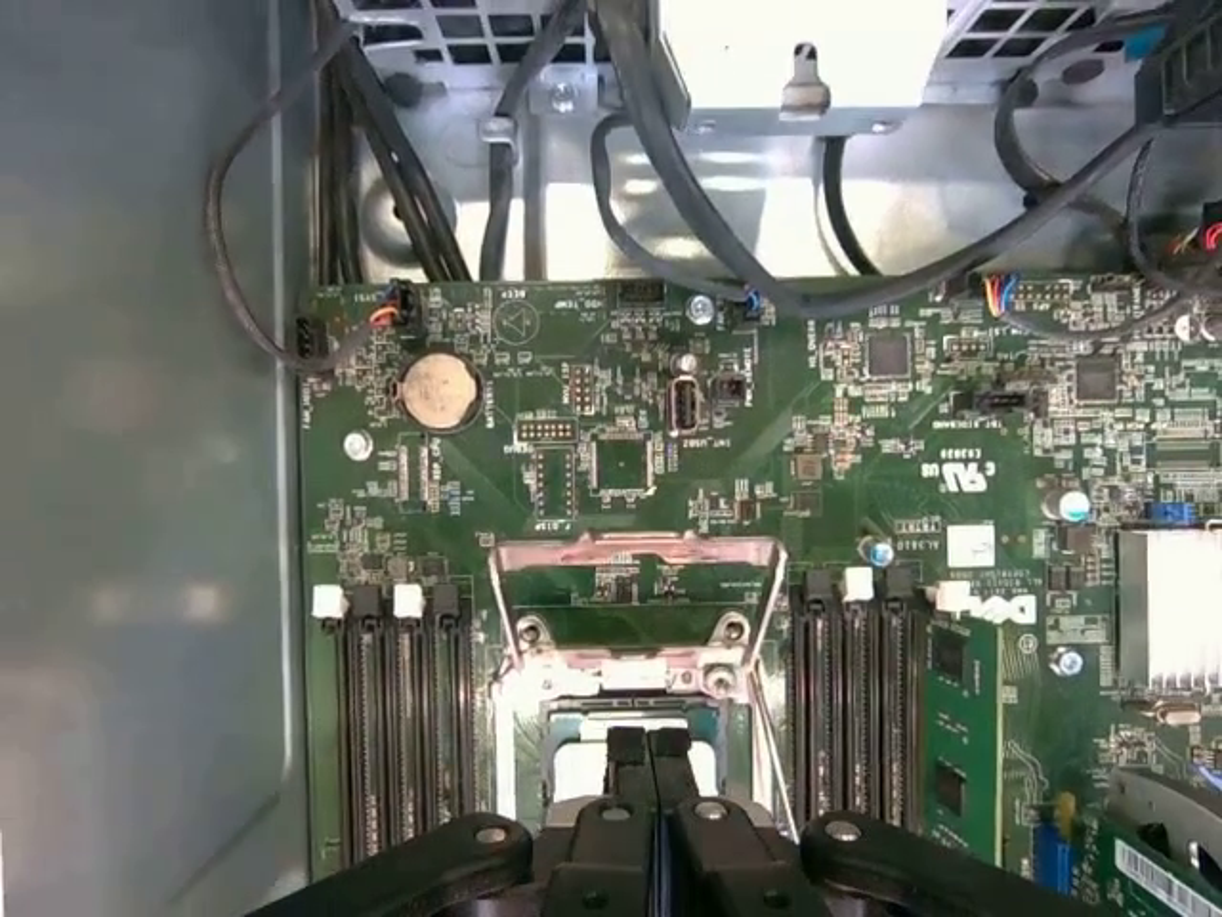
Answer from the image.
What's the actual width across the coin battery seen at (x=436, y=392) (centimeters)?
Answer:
2.3 cm
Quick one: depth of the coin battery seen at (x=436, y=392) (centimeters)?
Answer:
20.2 cm
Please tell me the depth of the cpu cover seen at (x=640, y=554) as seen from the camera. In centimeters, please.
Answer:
20.8 cm
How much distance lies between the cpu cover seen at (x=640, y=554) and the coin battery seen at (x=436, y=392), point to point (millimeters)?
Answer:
70 mm
